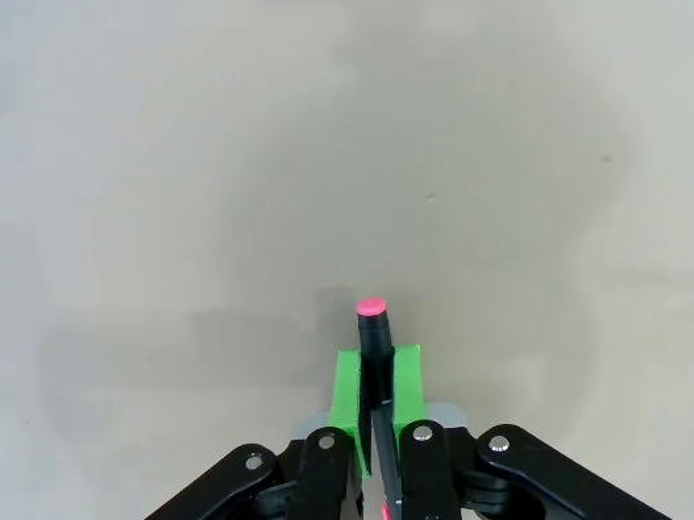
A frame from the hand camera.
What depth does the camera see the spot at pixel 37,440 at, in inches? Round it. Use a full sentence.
In camera coordinates, the spot at pixel 37,440 has a depth of 8 in.
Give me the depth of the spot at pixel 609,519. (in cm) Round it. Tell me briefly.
The depth of the spot at pixel 609,519 is 7 cm.
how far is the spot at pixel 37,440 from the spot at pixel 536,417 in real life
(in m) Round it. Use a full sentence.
In the real scene, the spot at pixel 536,417 and the spot at pixel 37,440 are separated by 0.25 m, point to point.
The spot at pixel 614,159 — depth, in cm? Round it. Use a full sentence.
From the lens, the spot at pixel 614,159 is about 13 cm away.
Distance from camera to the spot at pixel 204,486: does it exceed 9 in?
no
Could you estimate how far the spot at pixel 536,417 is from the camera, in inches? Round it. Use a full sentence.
The camera is separated from the spot at pixel 536,417 by 7 in.
